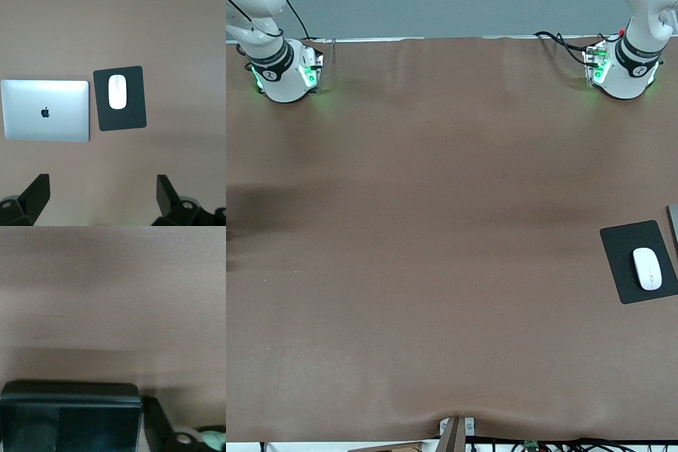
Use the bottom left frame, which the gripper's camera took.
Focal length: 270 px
Q: From the wrist camera view, how far is the phone at <69, 428> from the fingertips? I need it in metres.
A: 0.031 meters.
